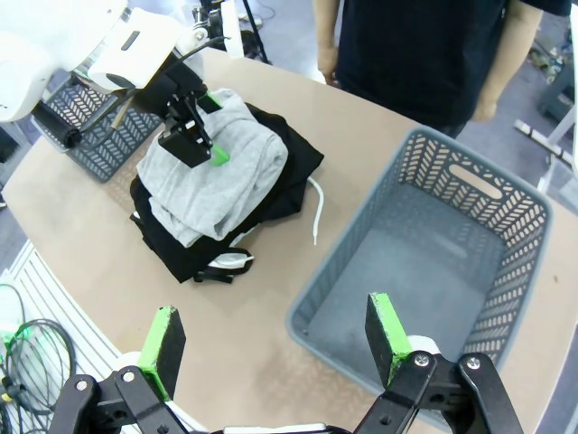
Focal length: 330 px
(1) what depth is point x=187, y=86 at
Give it in inches. Round it.
Solution: 12
(2) Give the 3D distance separating point x=28, y=207 and point x=187, y=86. Give it in inches. Round it.
Solution: 22
(3) Of point x=280, y=363 and point x=28, y=207, which is a longer way from the camera?
Solution: point x=28, y=207
